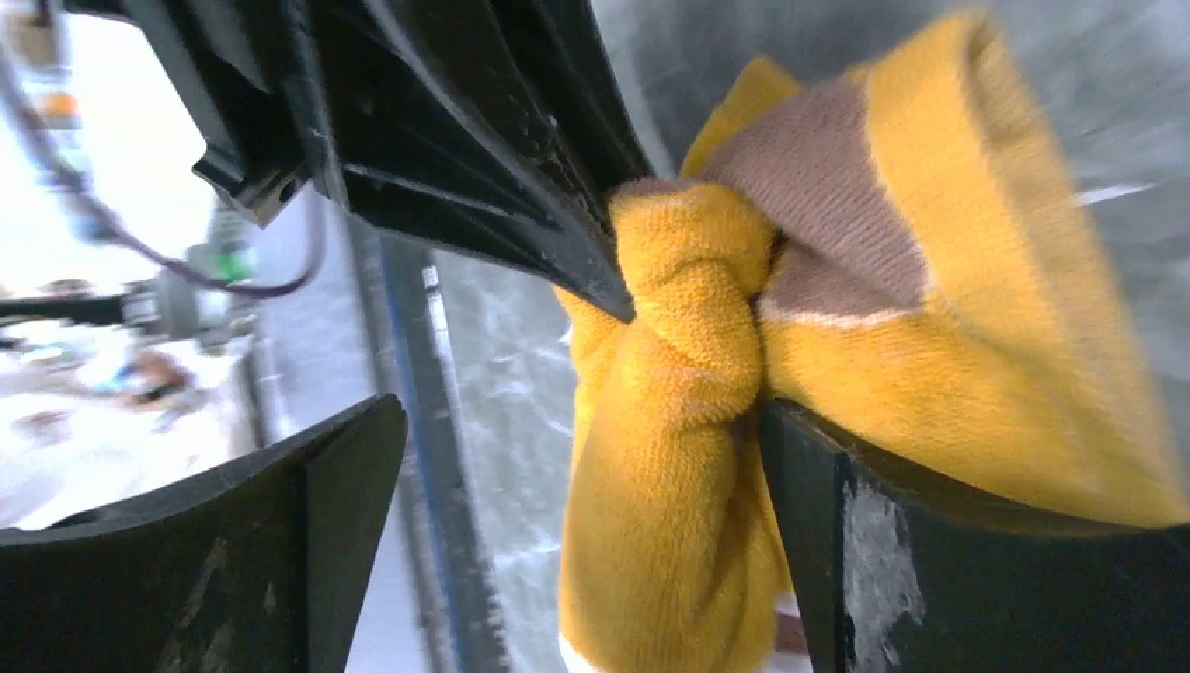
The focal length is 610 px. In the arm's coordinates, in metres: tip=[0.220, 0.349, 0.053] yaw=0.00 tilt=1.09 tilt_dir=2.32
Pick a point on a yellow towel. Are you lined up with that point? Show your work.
Yellow towel: pixel (865, 267)
Going straight down, the gripper lands at: (587, 408)
Error right in the image ≈ 0.061 m
Error up in the image ≈ 0.037 m
Image right, in the arm's axes = (cos(yaw), sin(yaw)) = (cos(0.00), sin(0.00)) = (1.000, 0.000)
Image up, in the arm's axes = (-sin(yaw), cos(yaw)) = (0.000, 1.000)
Move = error right · image right + error up · image up = 0.061 · (1.000, 0.000) + 0.037 · (0.000, 1.000) = (0.061, 0.037) m
Target = tip + move = (0.220, 0.349) + (0.061, 0.037) = (0.281, 0.386) m
Distance to move = √(0.061² + 0.037²) = 0.071 m
Lined up (within 0.02 m)? 0.071 ≥ 0.02, so no
